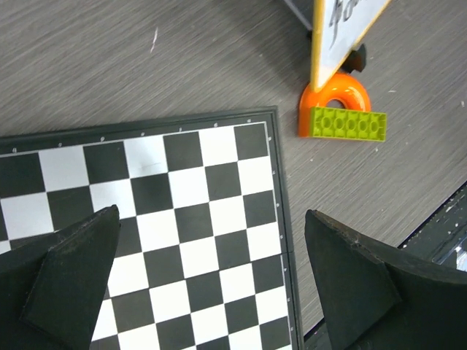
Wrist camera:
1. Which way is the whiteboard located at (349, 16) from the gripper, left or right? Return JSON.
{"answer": "right"}
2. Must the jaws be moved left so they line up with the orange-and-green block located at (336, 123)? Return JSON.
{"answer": false}
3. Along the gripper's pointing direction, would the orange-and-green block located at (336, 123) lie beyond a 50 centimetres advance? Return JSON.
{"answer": false}
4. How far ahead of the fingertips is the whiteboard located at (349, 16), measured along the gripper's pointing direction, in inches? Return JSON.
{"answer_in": 8.3}
